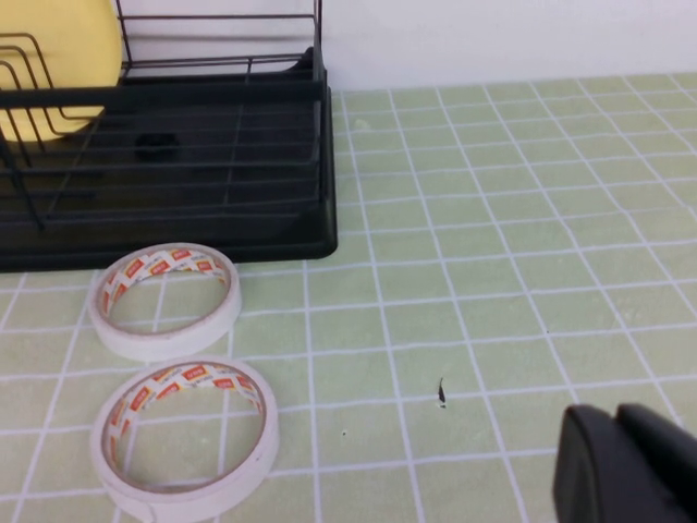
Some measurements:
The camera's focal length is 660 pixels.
Q1. Next: depth of the point at column 137, row 272 minus depth of the point at column 37, row 424.
A1. 8.9cm

Q2. Estimate depth: the point at column 412, row 296.
A2. 43.6cm

Q3. Find the depth of the point at column 78, row 475.
A3. 33.6cm

